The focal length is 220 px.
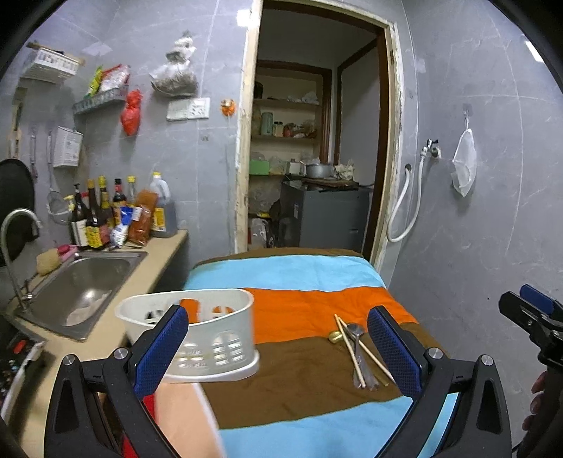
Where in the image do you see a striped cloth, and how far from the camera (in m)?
(299,398), 0.245 m

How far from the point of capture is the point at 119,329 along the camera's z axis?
1.043ft

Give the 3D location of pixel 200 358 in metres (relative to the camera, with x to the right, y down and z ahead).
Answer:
(-0.101, 0.146, 0.241)

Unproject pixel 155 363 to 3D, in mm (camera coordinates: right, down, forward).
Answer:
(-50, 48, 68)

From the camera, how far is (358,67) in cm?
122.9

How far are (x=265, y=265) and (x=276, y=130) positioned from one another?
1.804 meters

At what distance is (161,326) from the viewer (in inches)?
3.27

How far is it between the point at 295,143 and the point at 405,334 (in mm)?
2258

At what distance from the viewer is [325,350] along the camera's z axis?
334 mm

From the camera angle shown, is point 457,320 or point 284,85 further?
point 284,85

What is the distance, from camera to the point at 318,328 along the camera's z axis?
0.389 meters

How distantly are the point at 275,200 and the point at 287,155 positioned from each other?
1.610 feet

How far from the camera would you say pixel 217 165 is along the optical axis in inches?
31.04

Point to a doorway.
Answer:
(317, 159)

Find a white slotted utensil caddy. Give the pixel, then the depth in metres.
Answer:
(197, 335), 0.226 metres

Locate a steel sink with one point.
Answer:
[88, 285]

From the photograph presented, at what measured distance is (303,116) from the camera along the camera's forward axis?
76.95 inches

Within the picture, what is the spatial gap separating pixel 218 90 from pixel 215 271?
0.687 metres

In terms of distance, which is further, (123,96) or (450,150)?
(450,150)

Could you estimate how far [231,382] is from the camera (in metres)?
0.265

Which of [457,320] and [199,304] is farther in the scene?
[457,320]
